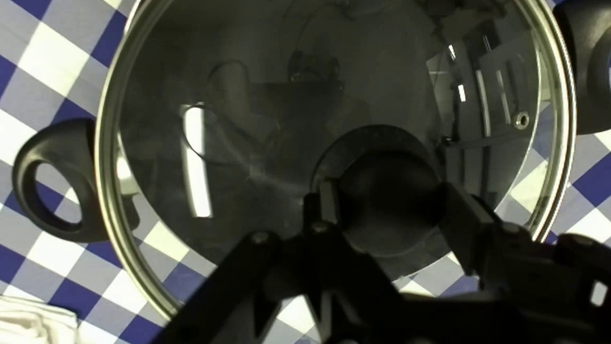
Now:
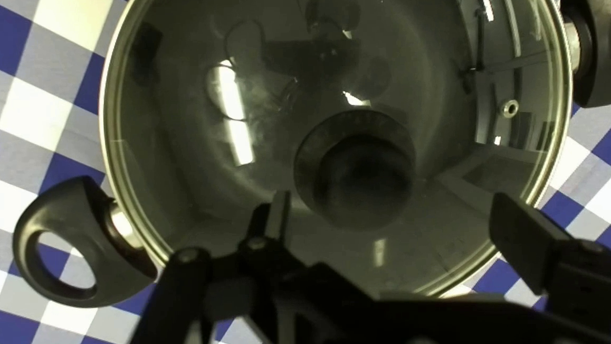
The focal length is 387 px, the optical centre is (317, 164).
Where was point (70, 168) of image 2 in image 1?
[77, 112]
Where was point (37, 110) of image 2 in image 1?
[56, 56]
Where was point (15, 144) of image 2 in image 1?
[31, 84]
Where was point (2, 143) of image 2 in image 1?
[19, 81]
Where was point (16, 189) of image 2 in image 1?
[23, 126]
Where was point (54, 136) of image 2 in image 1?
[67, 83]
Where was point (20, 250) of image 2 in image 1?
[19, 175]
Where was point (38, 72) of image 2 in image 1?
[63, 21]
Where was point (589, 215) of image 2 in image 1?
hidden
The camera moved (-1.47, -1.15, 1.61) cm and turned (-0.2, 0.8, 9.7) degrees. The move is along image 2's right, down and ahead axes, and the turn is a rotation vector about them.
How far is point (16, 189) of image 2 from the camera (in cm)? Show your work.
In image 1: (23, 126)
Lens distortion: small
Without the rotation = (23, 126) rotated by (0.2, -0.8, -9.7) degrees = (12, 175)
Parallax in y = 175 − 189 = -14 px
Pixels from centre = 175 − 164 = 11 px
Depth = (focal length × move down − pixels from centre × move ahead) ÷ parallax = (387 × (-1.15) − 11 × 1.61) ÷ (-14) = (-445.05 − 17.71) ÷ (-14) = -462.76 ÷ (-14) = 33.1 cm
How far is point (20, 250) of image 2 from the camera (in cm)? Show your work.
In image 1: (19, 175)
Lens distortion: small
Without the rotation = (19, 175) rotated by (0.2, -0.8, -9.7) degrees = (17, 225)
Parallax in y = 225 − 250 = -25 px
Pixels from centre = 225 − 164 = 61 px
Depth = (focal length × move down − pixels from centre × move ahead) ÷ parallax = (387 × (-1.15) − 61 × 1.61) ÷ (-25) = (-445.05 − 98.21) ÷ (-25) = -543.26 ÷ (-25) = 21.7 cm
